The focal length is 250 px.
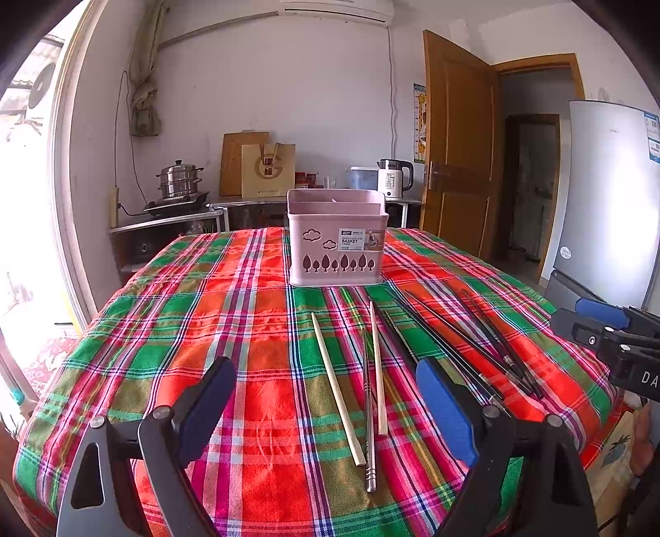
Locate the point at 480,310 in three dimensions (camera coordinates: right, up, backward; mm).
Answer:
(220, -31, -316)

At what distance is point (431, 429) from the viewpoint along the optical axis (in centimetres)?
16.5

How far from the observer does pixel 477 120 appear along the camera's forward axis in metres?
1.226

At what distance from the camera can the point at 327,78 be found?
1.314m

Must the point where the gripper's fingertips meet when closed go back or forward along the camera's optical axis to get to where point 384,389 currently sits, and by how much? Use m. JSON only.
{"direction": "forward", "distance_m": 0.076}

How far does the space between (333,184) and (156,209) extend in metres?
1.104

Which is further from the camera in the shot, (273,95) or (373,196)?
(273,95)

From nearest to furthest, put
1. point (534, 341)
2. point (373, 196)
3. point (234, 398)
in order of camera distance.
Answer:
point (234, 398), point (534, 341), point (373, 196)

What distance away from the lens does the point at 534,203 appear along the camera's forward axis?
8.788 ft

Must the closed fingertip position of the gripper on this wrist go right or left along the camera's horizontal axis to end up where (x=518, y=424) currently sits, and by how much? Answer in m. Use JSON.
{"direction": "right", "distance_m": 0.064}

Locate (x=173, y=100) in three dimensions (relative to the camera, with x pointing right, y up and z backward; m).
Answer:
(-1.060, 1.302, -1.139)

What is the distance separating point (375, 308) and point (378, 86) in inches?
73.24

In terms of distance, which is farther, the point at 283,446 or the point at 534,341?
the point at 534,341

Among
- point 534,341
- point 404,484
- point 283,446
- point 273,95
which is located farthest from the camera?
point 273,95

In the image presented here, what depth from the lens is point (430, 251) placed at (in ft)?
1.836

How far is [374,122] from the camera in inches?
59.58

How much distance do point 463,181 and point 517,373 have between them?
161.0 cm

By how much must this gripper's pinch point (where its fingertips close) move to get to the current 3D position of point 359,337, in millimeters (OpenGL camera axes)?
(36, -18, -141)

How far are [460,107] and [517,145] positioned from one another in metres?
2.078

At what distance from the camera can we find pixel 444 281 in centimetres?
40.3

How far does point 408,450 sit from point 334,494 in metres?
0.062

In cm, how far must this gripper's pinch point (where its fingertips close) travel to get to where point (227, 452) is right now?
10.7

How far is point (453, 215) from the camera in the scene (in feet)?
4.892

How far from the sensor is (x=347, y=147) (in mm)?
1569

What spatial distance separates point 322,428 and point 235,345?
0.437 ft

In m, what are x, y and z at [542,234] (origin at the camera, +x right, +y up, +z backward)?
(3.363, 0.857, -2.826)

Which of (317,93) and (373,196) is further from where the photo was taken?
(317,93)
